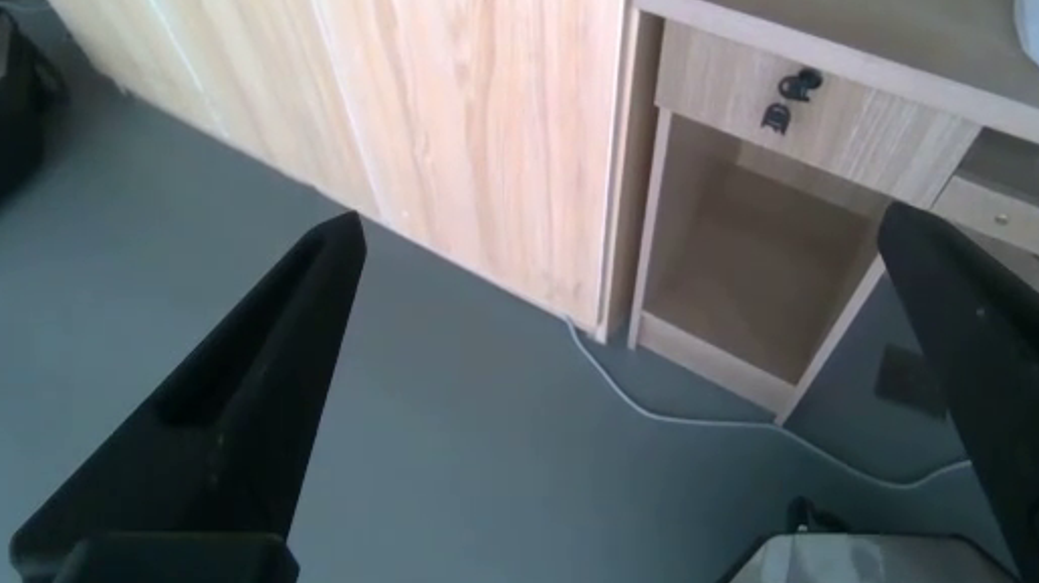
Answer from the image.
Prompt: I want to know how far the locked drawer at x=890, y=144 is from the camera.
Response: about 61.9 cm

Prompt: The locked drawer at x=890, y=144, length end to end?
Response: about 28.6 cm

